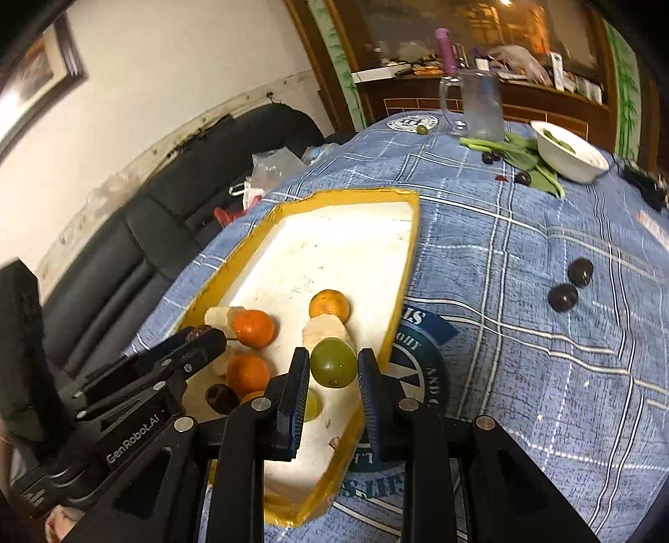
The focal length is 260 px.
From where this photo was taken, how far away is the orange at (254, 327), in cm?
That's 20.9 centimetres.
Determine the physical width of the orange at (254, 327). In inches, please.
That'd be about 1.4 inches.
